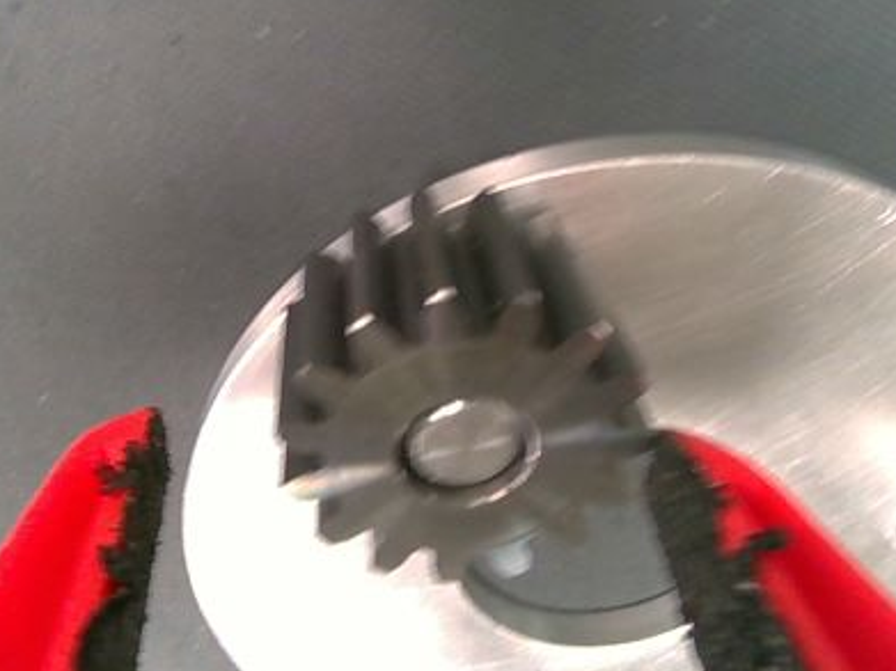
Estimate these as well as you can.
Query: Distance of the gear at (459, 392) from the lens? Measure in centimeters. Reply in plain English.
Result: Seen from the camera, the gear at (459, 392) lies at a depth of 9.6 cm.
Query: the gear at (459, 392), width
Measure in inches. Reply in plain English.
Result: In reality, the gear at (459, 392) is 1.5 in wide.
